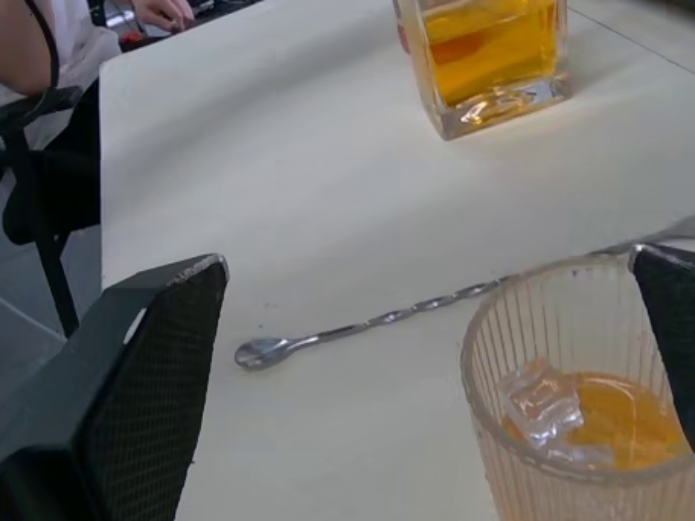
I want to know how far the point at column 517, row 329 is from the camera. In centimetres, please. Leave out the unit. 17.8
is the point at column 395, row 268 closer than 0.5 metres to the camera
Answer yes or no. Yes
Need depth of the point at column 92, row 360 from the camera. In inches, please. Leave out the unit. 2.6
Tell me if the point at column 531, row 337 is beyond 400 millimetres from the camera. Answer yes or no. No
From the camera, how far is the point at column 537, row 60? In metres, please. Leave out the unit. 0.350
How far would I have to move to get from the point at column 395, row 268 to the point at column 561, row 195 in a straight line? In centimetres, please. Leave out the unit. 9.9
